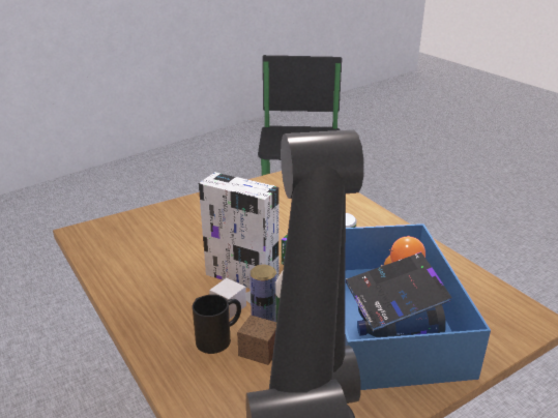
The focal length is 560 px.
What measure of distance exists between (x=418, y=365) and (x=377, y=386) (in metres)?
0.085

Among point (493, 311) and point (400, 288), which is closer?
point (400, 288)

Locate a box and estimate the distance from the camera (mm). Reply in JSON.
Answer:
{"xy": [238, 227], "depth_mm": 1217}

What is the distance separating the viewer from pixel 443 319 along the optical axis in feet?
3.490

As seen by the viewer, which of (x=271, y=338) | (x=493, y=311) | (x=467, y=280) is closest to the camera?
(x=271, y=338)

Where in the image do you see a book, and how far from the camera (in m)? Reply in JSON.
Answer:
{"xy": [398, 291], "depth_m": 1.086}

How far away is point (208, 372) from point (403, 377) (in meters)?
0.362

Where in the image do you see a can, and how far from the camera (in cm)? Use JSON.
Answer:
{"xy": [263, 292], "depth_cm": 110.5}

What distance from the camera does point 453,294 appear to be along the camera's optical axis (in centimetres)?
112.3

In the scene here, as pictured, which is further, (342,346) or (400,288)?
(400,288)

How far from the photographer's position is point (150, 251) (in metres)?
1.422

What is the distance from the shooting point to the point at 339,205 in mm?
704

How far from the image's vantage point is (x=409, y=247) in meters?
1.158

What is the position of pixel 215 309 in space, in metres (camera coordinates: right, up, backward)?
(-0.125, -0.203, -1.130)

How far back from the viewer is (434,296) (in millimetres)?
1076

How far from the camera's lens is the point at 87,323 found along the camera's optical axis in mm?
2395

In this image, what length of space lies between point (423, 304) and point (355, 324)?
0.545ft

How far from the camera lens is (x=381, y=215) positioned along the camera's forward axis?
158.3cm

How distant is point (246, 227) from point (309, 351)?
0.637 m

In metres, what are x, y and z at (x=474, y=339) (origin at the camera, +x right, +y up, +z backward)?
(0.351, -0.235, -0.977)
